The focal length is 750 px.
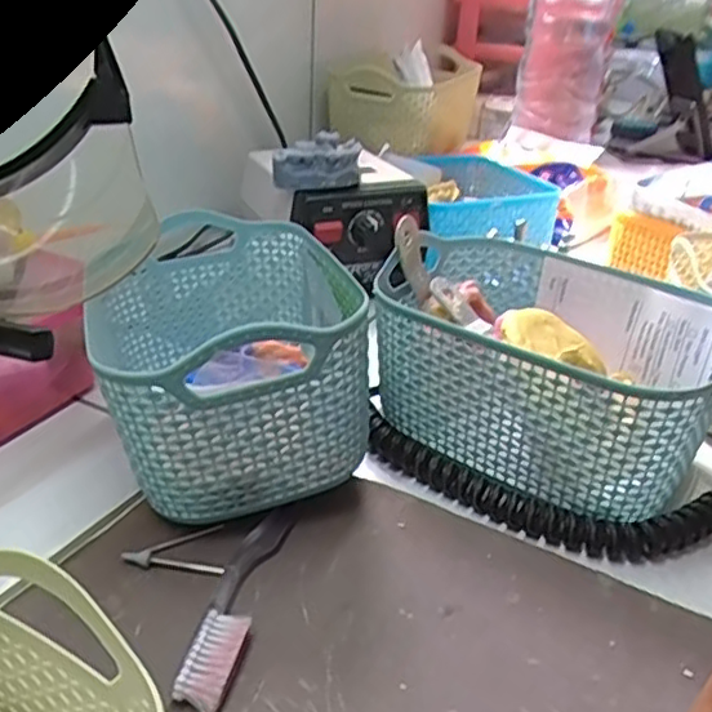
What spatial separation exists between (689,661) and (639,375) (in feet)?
0.528

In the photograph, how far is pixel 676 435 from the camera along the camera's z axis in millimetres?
310

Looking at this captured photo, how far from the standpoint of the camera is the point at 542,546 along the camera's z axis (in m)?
0.335

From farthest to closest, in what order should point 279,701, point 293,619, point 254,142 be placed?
1. point 254,142
2. point 293,619
3. point 279,701

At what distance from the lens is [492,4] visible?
885 millimetres

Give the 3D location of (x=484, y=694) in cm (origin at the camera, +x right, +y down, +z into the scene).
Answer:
(4.5, 11.9, 26.6)

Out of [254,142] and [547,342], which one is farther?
[254,142]

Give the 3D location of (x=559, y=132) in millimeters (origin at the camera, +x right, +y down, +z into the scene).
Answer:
(216, -238, 803)

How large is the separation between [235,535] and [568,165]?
1.678 feet

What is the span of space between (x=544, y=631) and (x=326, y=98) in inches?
22.28

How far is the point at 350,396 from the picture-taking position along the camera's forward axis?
31.5 cm

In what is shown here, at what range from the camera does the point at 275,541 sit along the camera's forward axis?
32.4cm

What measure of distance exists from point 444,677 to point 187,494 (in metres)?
0.123

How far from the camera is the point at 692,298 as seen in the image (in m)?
0.378

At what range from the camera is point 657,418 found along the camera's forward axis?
0.990 feet

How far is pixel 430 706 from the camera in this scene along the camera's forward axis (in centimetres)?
26.1

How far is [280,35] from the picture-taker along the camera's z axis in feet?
2.341

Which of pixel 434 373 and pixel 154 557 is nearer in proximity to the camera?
pixel 154 557

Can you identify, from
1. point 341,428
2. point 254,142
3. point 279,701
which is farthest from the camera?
point 254,142

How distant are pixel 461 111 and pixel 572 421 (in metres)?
0.568

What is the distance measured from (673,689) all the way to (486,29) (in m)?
0.814

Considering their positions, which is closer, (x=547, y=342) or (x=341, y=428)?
(x=341, y=428)

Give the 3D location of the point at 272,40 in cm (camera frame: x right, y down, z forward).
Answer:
(-7.9, -30.0, 71.8)
